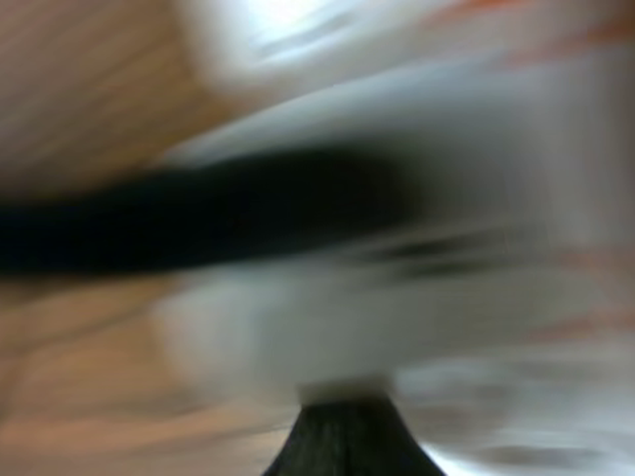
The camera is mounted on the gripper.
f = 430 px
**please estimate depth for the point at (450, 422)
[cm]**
11.9 centimeters.

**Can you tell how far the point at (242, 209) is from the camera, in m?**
0.130 meters.

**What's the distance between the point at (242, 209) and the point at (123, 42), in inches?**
2.6 inches.

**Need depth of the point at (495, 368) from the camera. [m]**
0.113 meters.

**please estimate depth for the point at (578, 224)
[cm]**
10.2 centimeters.

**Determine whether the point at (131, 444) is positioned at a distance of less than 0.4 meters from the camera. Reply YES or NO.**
YES.

